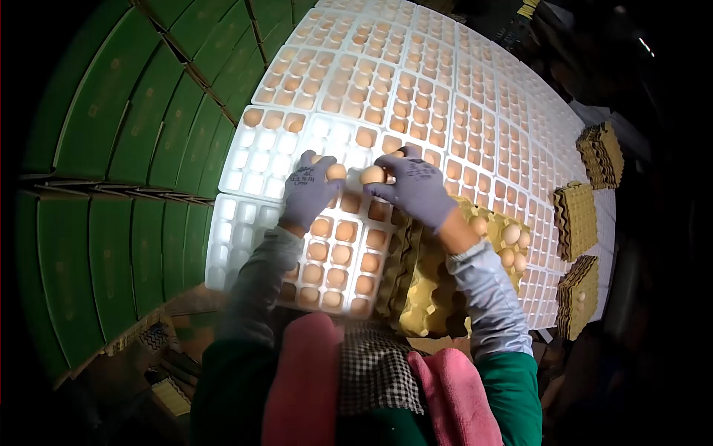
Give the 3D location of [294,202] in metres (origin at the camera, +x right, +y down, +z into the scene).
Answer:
(-0.111, -0.049, 0.371)

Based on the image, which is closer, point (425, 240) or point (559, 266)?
point (425, 240)

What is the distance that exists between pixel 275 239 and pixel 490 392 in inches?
14.77

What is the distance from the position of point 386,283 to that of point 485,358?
31.4cm

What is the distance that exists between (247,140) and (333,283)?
426mm

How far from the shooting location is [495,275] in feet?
0.869

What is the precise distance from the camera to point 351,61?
53.0 centimetres

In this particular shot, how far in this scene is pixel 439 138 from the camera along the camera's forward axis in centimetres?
59.9

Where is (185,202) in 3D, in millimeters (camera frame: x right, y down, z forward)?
(-347, -59, 351)

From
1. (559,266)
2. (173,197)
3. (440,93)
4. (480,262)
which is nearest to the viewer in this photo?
(480,262)

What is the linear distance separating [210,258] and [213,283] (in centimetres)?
6.9

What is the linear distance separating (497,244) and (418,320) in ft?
0.740

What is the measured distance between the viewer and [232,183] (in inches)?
19.10

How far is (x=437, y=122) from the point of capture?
59.2cm

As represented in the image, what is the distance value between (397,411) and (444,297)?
269 mm

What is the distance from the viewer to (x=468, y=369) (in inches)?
8.77

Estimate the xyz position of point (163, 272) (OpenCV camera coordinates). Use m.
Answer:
(-0.357, 0.072, 0.291)

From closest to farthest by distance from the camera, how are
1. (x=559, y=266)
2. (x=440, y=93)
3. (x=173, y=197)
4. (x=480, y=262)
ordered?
1. (x=480, y=262)
2. (x=173, y=197)
3. (x=440, y=93)
4. (x=559, y=266)

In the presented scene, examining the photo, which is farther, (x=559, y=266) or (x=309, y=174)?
(x=559, y=266)

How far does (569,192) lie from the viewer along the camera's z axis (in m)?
0.595

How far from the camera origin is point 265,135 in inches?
19.71

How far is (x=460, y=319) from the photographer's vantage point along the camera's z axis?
0.405 m
